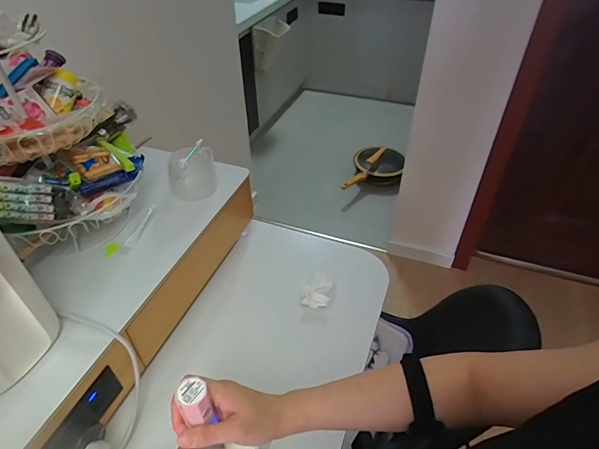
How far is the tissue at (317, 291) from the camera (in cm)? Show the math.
Edge pixels: (321, 274), (312, 308)
True span ≈ 7.2 cm
Span in pixels = √((321 − 312)² + (308 − 274)²) = 35 px
Focal length ≈ 400 px
Distance = focal length × true span ÷ span in pixels = 400 × 7.2 ÷ 35 = 82.3 cm
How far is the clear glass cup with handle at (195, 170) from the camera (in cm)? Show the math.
Edge pixels: (191, 147), (191, 201)
True span ≈ 11.1 cm
Span in pixels = 201 − 147 = 54 px
Distance = focal length × true span ÷ span in pixels = 400 × 11.1 ÷ 54 = 82.2 cm
